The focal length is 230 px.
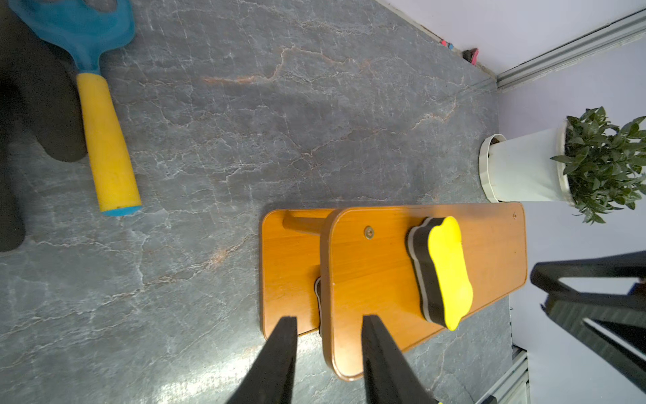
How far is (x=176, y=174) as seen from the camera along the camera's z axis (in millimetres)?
211

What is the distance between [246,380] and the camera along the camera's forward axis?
0.205ft

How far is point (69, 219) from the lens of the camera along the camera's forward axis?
0.173 m

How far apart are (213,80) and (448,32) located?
50.4 cm

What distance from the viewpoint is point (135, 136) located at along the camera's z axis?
0.196 meters

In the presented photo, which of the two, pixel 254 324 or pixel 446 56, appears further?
pixel 446 56

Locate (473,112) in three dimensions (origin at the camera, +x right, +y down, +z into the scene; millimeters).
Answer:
(344, -188, 527)

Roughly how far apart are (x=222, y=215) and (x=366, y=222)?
0.513ft

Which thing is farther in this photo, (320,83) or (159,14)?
(320,83)

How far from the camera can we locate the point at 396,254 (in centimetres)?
15.6

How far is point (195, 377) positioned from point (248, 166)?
0.195 meters

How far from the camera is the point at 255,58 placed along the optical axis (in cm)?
25.7

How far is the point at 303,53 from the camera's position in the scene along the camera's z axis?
0.290m

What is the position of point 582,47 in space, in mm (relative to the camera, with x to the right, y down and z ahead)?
(588, -324, 517)

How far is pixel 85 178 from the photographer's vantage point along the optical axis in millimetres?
179

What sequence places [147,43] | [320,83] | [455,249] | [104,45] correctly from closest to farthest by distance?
[455,249], [104,45], [147,43], [320,83]

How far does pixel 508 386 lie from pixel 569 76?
0.720 meters

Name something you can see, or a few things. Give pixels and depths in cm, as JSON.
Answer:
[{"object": "blue garden fork", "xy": [105, 140], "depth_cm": 17.1}]
